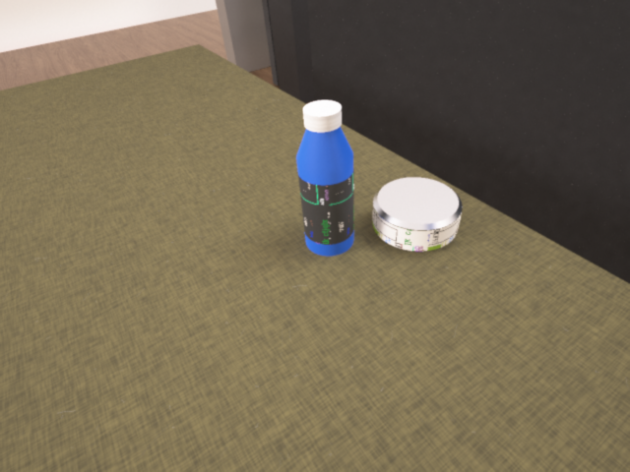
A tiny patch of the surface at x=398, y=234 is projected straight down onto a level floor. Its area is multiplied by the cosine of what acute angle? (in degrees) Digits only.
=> 90
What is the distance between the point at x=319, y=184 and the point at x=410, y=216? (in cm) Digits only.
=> 9.6
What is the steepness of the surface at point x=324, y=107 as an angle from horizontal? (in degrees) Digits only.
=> 0
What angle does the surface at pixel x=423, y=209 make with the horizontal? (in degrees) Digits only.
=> 0
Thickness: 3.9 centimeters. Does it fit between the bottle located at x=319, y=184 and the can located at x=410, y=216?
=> no
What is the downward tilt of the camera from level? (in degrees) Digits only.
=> 41
